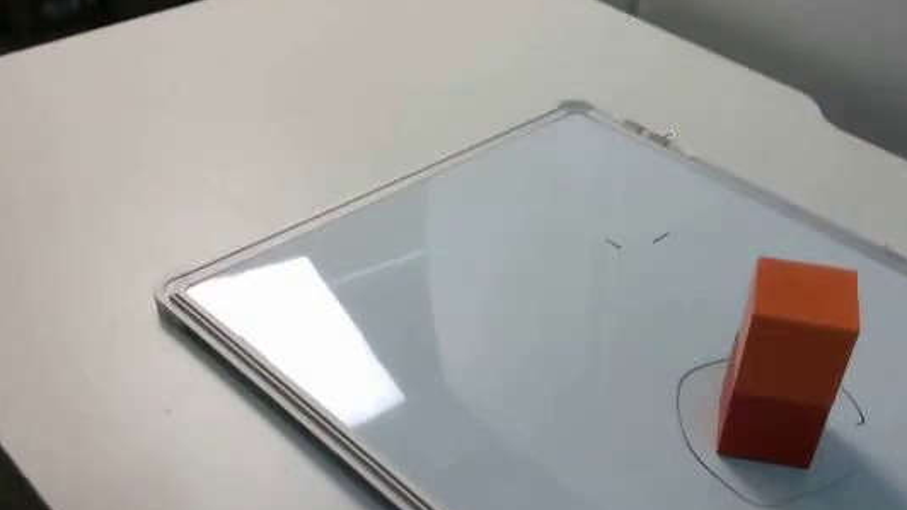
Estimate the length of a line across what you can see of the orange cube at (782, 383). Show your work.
Actual size ≈ 10.6 cm
Endpoints: (761, 460), (817, 265)
Size in the image = √((817 - 761)² + (460 - 265)²) = 203 px
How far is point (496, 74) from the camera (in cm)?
90.0
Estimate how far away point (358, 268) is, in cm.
67.6
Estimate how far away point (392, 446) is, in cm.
55.9
